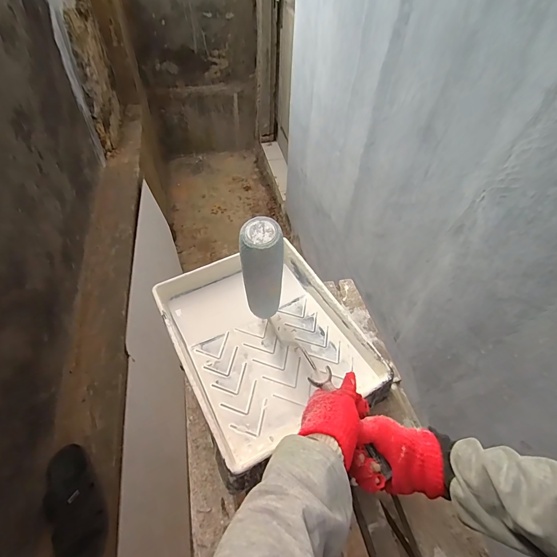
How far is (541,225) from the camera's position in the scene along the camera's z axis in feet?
1.759

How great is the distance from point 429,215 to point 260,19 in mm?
2140

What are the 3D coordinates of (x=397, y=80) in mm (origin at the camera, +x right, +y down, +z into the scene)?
(302, -503, 848)

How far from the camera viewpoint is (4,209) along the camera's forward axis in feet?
2.693

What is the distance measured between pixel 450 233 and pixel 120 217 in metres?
1.320

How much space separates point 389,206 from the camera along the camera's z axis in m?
0.980

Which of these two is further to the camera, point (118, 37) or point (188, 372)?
point (118, 37)

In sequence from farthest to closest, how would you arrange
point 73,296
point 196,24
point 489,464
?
point 196,24 → point 73,296 → point 489,464

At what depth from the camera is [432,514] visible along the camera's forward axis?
18.43 inches

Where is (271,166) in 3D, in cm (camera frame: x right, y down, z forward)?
(-5.7, -89.2, 266.7)

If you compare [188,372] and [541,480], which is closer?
[541,480]

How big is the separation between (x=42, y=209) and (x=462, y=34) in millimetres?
1163

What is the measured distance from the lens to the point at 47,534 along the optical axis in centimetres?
77.4

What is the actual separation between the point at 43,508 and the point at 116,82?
217.6 centimetres

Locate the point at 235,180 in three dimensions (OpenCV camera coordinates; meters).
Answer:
(-0.353, -0.798, 2.735)

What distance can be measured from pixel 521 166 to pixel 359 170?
24.82 inches

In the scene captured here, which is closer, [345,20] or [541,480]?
[541,480]

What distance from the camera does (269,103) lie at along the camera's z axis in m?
2.557

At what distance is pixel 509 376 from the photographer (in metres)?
0.663

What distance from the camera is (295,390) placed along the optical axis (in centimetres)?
53.4

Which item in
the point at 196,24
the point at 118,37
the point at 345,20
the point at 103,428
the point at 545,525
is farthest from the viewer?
the point at 196,24

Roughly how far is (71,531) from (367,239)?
3.730ft

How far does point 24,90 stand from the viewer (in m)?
1.022
